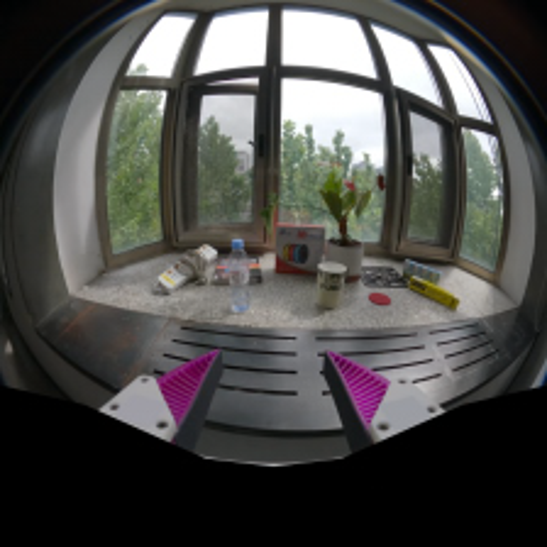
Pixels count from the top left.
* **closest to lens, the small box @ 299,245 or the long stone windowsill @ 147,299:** the long stone windowsill
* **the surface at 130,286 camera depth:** 760 millimeters
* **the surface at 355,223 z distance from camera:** 1185 millimeters
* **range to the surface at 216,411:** 316 millimeters
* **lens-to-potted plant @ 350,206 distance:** 844 millimeters
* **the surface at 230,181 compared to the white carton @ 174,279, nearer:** the white carton @ 174,279
